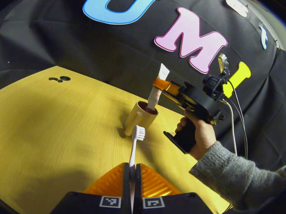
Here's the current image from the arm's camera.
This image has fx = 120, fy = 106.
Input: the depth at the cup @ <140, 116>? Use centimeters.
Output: 31
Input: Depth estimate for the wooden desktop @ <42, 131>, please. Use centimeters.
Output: 20
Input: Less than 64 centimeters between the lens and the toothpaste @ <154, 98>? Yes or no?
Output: Yes
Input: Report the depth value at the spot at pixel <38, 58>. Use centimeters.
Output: 41
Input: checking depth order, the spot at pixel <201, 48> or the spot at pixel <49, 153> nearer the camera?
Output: spot at pixel <49, 153>
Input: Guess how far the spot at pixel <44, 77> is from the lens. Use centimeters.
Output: 39
